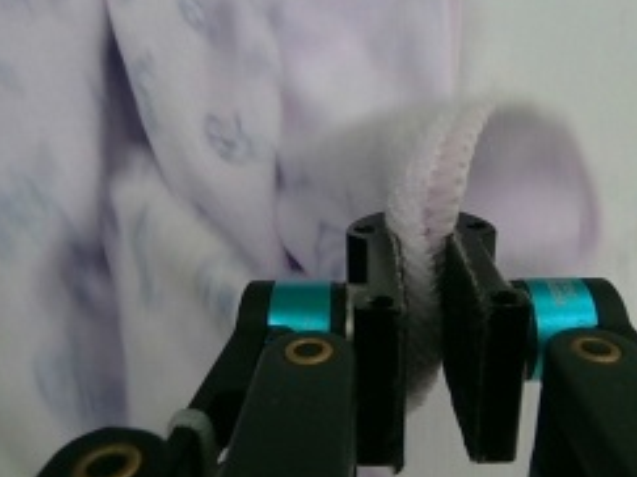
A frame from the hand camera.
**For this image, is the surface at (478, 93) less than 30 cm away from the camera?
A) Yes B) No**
A

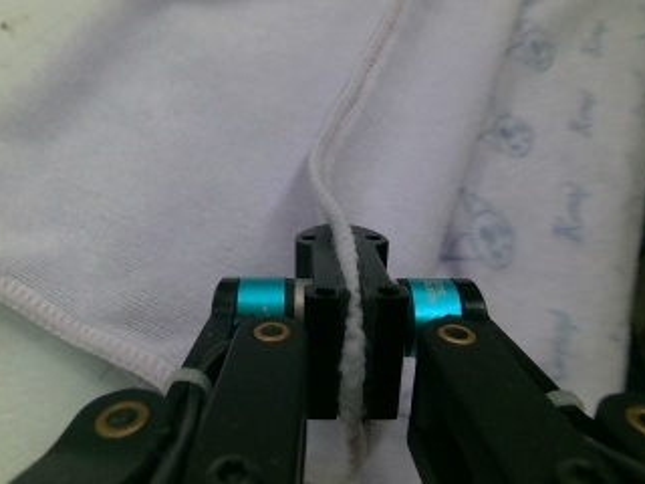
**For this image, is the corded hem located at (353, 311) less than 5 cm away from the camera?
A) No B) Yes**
A

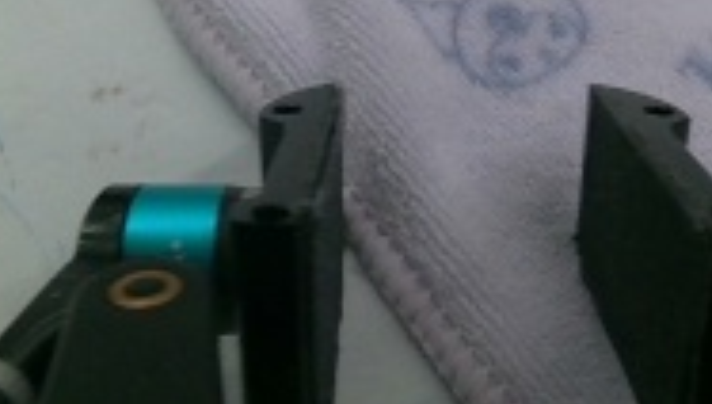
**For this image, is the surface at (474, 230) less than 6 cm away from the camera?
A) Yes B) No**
B

